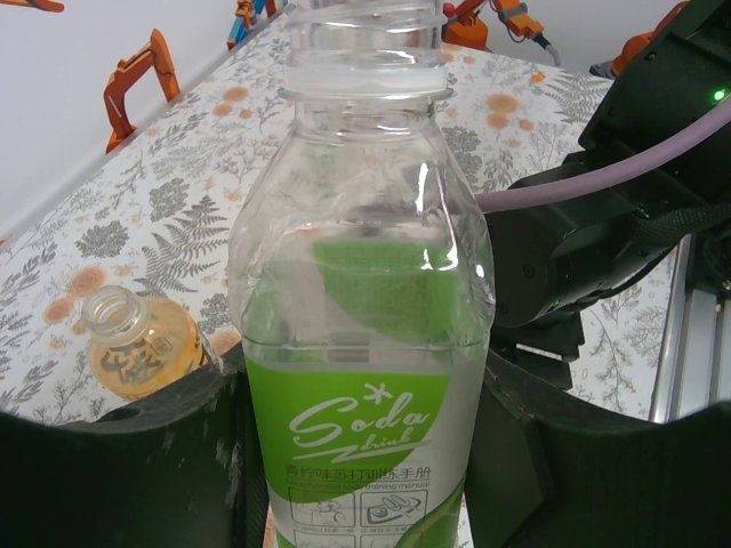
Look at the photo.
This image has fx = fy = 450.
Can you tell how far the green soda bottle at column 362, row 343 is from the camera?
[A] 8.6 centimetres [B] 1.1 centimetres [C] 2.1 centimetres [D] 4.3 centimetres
A
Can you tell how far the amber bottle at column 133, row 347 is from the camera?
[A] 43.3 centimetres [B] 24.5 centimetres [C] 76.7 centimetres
B
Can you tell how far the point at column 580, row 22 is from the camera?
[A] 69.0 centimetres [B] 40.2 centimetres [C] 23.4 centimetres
A
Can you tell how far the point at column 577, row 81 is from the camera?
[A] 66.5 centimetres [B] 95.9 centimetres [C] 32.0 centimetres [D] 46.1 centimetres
A
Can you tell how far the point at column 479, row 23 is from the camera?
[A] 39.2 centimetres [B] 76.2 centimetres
B
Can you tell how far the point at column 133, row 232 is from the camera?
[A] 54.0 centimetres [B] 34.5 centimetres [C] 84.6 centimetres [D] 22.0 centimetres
A
